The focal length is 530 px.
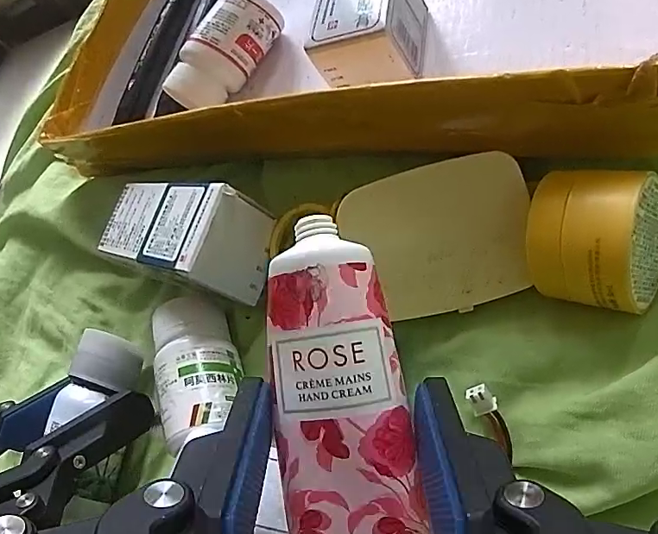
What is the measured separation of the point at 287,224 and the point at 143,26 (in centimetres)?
21.5

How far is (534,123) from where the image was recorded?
14.4 cm

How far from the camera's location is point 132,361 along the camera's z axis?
0.199 m

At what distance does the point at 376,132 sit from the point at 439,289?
57mm

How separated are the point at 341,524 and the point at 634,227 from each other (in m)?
0.100

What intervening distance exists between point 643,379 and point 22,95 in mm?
2305

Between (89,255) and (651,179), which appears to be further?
(89,255)

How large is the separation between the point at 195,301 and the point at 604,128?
15.4cm

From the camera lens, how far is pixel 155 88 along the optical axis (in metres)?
0.288

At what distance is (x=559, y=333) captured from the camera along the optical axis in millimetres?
146

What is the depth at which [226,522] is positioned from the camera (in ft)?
0.246

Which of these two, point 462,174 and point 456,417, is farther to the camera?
point 462,174

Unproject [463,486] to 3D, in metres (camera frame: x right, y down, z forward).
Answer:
(0.022, 0.036, 0.080)

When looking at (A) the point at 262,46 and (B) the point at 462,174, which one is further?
(A) the point at 262,46

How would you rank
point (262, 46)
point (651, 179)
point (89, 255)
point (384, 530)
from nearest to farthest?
point (384, 530)
point (651, 179)
point (262, 46)
point (89, 255)

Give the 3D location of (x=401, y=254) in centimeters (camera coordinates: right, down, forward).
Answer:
(2.2, -0.4, 16.3)

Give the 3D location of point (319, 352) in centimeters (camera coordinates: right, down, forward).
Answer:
(-0.2, 1.8, 11.2)

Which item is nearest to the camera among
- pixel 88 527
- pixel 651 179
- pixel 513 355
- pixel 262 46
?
pixel 88 527

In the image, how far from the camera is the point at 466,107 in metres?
0.147

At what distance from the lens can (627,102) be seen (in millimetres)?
123

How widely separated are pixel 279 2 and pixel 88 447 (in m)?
0.235

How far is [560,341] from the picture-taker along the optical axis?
0.476 feet

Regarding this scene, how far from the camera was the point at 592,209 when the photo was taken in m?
0.127
